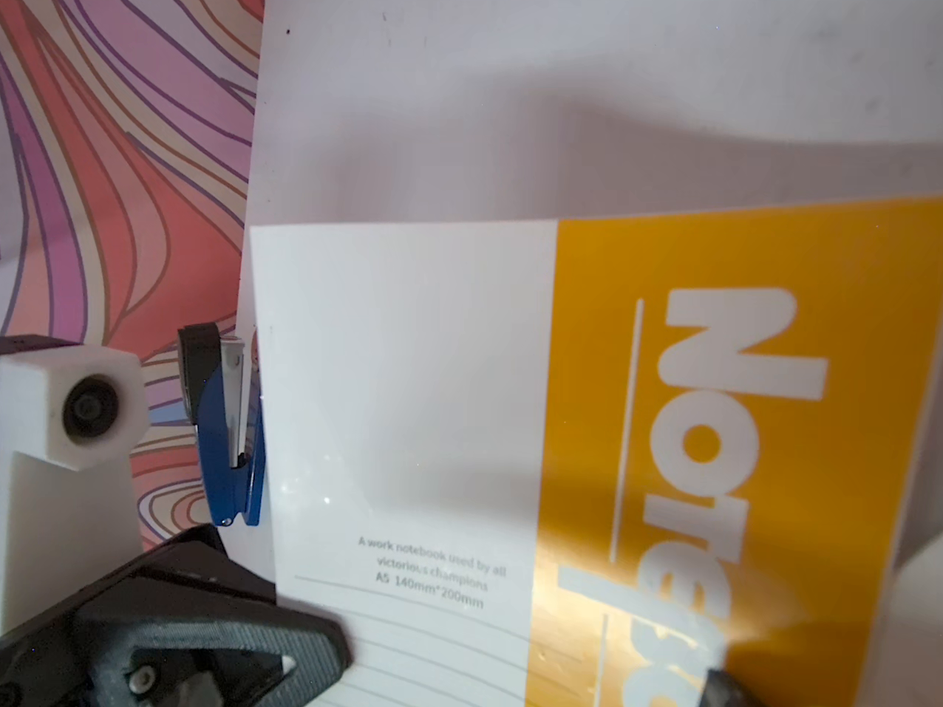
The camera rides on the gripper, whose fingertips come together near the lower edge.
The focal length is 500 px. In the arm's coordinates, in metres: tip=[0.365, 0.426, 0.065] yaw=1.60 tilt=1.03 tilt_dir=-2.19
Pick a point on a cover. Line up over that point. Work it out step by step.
Cover: at (406, 399)
Going straight down, the gripper lands at: (601, 656)
Offset right in the picture ≈ -0.027 m
Offset up in the picture ≈ 0.057 m
Picture right, in the arm's axes = (cos(yaw), sin(yaw)) = (cos(1.60), sin(1.60)) = (-0.029, 1.000)
Picture up, in the arm's axes = (-sin(yaw), cos(yaw)) = (-1.000, -0.029)
Move = offset right × picture right + offset up × picture up = -0.027 × (-0.029, 1.000) + 0.057 × (-1.000, -0.029) = (-0.056, -0.029) m
Goal = tip + move = (0.365, 0.426) + (-0.056, -0.029) = (0.309, 0.397) m
Distance to move = √((-0.056)² + (-0.029)²) = 0.063 m
Lined up before the move (within 0.02 m)? 0.063 ≥ 0.02, so no
